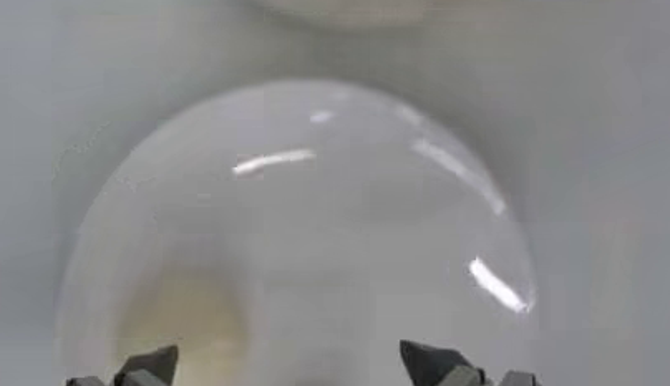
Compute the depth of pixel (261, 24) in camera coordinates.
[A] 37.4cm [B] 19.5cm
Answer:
A
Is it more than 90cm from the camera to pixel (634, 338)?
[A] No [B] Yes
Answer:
A
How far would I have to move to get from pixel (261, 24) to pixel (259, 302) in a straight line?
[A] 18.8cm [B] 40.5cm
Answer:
A
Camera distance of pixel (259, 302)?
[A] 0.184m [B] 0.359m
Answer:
B
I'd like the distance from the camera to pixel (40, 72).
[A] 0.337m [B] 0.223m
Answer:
A
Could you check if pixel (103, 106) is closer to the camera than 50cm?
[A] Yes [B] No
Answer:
A
